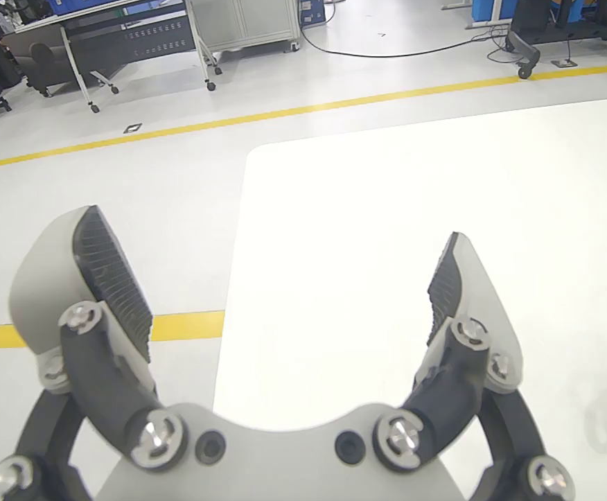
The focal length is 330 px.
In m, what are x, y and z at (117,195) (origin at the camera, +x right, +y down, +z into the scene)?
(-1.065, -0.313, 1.812)

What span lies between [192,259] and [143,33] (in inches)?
93.98

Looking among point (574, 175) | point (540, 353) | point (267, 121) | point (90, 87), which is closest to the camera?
point (540, 353)

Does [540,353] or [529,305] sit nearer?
[540,353]

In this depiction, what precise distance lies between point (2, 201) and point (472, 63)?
337.4 cm

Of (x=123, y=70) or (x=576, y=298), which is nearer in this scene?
(x=576, y=298)

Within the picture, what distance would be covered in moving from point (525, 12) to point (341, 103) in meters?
1.31

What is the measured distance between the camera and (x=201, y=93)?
2576 mm

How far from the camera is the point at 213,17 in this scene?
2.78 metres

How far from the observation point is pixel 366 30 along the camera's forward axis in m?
3.17

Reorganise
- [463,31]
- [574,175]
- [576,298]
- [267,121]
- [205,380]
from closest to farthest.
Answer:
1. [576,298]
2. [574,175]
3. [205,380]
4. [267,121]
5. [463,31]

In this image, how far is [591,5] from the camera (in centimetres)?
223.1

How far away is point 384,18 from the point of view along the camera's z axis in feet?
11.05

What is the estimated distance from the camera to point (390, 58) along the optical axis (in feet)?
8.30

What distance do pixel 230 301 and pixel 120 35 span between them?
328.3 cm

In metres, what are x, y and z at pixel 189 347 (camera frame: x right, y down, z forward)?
(-0.392, 0.333, 1.149)

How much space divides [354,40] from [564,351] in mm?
3452

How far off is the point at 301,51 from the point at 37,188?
2.39 m

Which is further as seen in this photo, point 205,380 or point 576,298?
point 205,380

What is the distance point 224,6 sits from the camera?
2.73 metres

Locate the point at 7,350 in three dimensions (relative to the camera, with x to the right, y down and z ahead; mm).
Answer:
(-1166, 402, 1236)

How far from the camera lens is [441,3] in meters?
3.44

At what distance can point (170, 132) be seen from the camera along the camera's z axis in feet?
7.24
